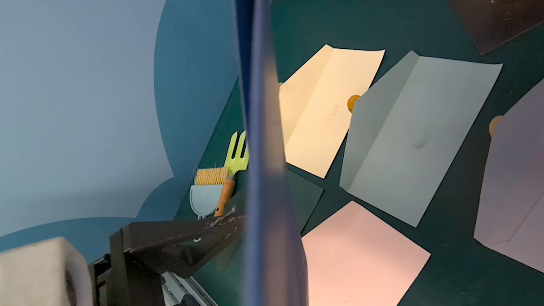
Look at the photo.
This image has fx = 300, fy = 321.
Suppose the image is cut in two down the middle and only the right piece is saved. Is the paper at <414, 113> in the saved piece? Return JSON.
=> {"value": "yes"}
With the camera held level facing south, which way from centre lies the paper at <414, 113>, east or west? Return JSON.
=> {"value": "west"}
